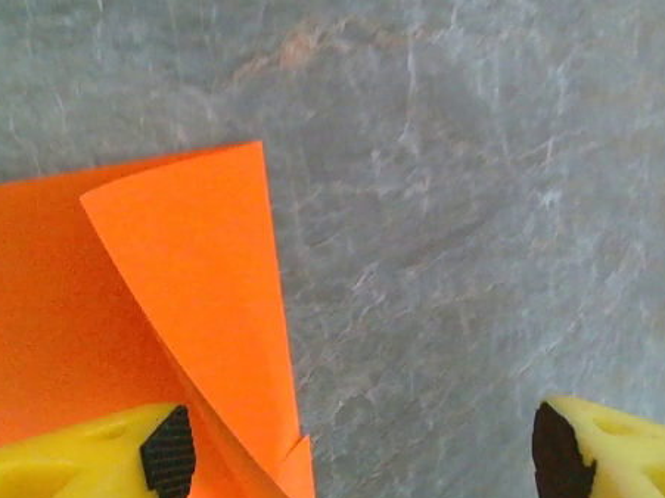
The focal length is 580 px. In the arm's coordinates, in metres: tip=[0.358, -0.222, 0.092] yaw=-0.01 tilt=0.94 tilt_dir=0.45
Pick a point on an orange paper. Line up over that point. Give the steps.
Orange paper: at (92, 301)
Spot straight below the gripper: (120, 341)
Error right in the picture ~ -0.006 m
Error up in the picture ~ 0.012 m
Picture right, in the arm's axes = (cos(yaw), sin(yaw)) = (cos(-0.01), sin(-0.01)) = (1.000, -0.010)
Picture up, in the arm's axes = (-sin(yaw), cos(yaw)) = (0.010, 1.000)
Move = error right * picture right + error up * picture up = -0.006 * (1.000, -0.010) + 0.012 * (0.010, 1.000) = (-0.006, 0.012) m
Goal = tip + move = (0.358, -0.222) + (-0.006, 0.012) = (0.352, -0.210) m
Distance to move = sqrt((-0.006)**2 + 0.012**2) = 0.013 m
Lined up already (within 0.02 m)? 0.013 < 0.02, so yes
